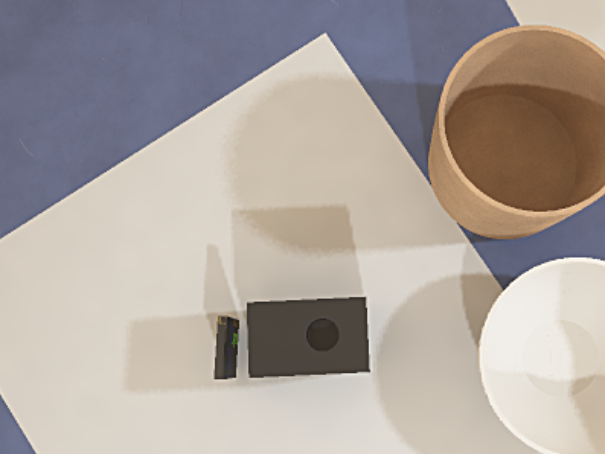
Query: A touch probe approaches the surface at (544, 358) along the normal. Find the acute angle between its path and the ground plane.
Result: About 90°.
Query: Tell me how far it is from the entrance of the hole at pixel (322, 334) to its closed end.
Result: About 0.015m.
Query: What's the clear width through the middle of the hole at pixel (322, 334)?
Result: About 0.022m.
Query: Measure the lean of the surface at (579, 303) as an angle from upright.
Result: About 52°.
